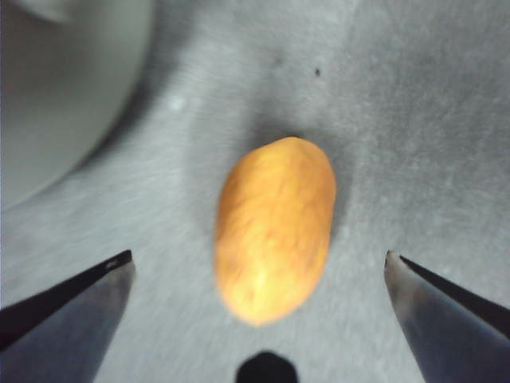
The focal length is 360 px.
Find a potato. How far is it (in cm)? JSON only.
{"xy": [274, 227], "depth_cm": 15.6}
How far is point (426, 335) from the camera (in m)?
0.107
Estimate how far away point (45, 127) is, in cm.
15.4
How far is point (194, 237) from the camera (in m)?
0.221
